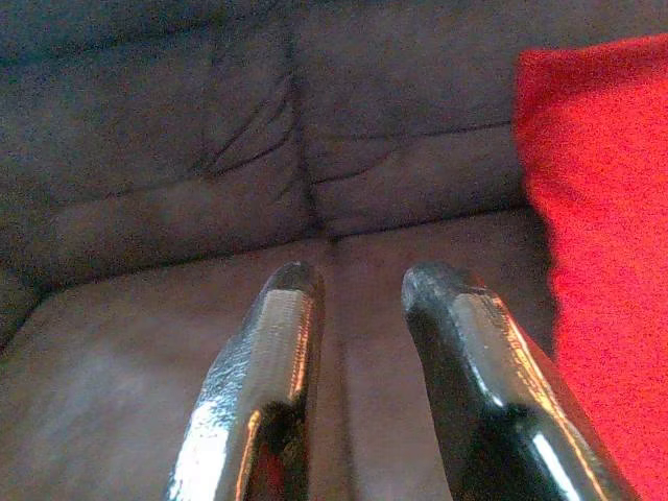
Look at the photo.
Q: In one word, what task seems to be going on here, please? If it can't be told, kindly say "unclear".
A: Unclear
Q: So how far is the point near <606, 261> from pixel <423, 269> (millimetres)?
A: 335 mm
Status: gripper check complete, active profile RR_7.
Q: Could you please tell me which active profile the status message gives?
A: RR_7
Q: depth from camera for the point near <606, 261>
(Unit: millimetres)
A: 359 mm
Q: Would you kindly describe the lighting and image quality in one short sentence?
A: The scene is dimly lit, and the image looks grainy and rather soft.
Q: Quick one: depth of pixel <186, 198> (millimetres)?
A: 591 mm
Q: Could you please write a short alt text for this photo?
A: Two shiny gripper fingers point towards a dark sofa with a bright red fabric item on the right.
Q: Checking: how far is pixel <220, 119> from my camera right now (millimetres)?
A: 558 mm
